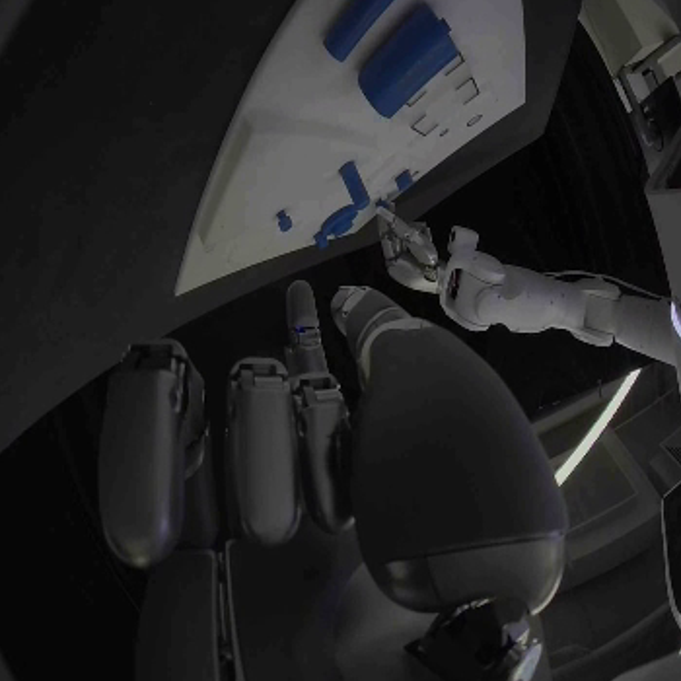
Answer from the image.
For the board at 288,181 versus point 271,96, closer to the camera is point 271,96.
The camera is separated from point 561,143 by 87 centimetres.
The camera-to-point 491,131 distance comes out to 35 centimetres.
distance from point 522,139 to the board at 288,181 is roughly 64 centimetres
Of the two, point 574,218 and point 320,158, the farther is point 574,218.
